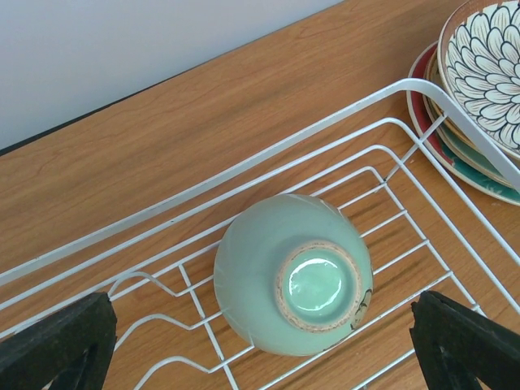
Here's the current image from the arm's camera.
How broad is the small pale-green ceramic cup near (293, 280)? Round it.
Answer:
11 centimetres
Checking: how far is the dish rack near (122, 279) from my camera right now? Round it.
Answer:
28 centimetres
Give the depth of the small pale-green ceramic cup near (293, 280) relative to the camera. Round it.
Answer:
19 centimetres
